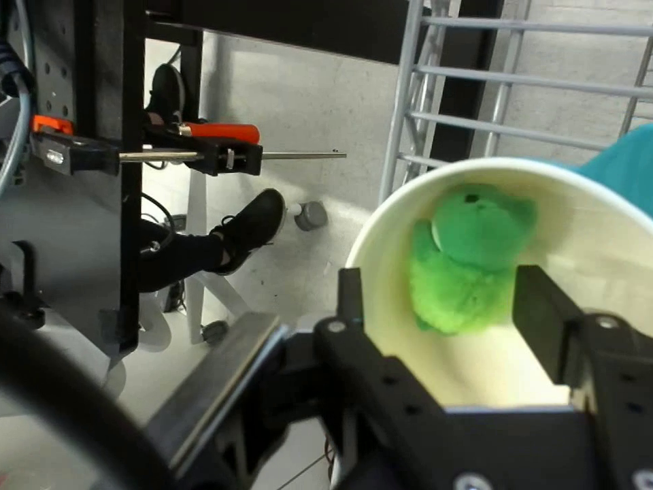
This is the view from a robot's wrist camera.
The orange-handled clamp near (226, 156) has a depth from the camera of 36.0cm.
The picture puts pixel (217, 465) at a depth of 9.0cm.
Of pixel (47, 116) and pixel (517, 461), the one with the larger depth is pixel (47, 116).
The camera depth at pixel (317, 415) is 9.4cm.
Looking through the camera, pixel (133, 169) is about 33.6cm away.
Between pixel (422, 337) and pixel (48, 205), the one lying at greater depth is pixel (48, 205).
